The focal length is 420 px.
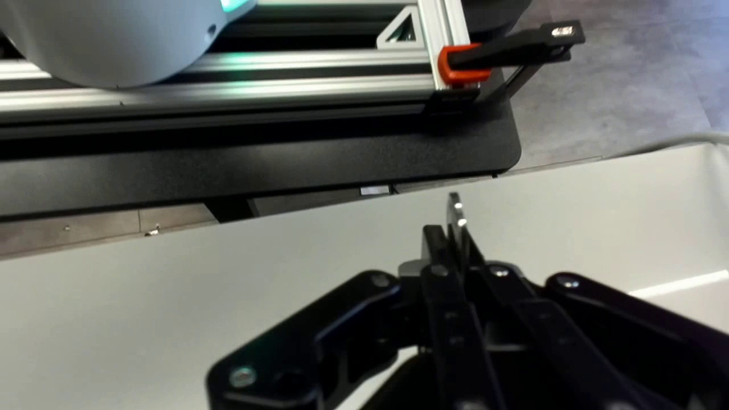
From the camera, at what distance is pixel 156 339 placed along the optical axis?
0.240 meters

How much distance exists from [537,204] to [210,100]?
0.241 metres

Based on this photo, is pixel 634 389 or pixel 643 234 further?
pixel 643 234

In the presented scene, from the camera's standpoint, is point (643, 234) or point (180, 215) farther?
point (180, 215)

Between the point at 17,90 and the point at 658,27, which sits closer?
the point at 17,90

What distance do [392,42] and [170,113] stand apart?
17.0 centimetres

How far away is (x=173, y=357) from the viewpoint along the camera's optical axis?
0.239 metres

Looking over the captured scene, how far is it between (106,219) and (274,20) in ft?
3.367

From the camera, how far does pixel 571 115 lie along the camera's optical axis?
4.560 feet

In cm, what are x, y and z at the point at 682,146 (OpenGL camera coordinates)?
(26.7, 5.1, -35.5)

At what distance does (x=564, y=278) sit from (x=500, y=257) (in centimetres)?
16.6

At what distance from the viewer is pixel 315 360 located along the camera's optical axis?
0.303 ft

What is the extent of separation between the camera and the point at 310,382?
86 millimetres

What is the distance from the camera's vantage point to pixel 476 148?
0.350 meters

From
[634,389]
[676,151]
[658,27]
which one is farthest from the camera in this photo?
[658,27]

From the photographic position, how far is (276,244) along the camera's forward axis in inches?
10.38

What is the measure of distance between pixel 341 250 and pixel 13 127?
235mm

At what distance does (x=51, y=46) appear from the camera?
0.812 feet

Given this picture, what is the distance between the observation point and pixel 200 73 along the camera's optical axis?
0.290 meters

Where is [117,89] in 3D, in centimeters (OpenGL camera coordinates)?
(-16.6, 7.8, -27.8)

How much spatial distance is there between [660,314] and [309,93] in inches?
9.78

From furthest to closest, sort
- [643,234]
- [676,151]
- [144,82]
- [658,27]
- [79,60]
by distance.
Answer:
[658,27] > [676,151] > [643,234] > [144,82] > [79,60]

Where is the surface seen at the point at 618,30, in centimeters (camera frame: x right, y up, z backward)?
(90.8, 63.8, -151.4)
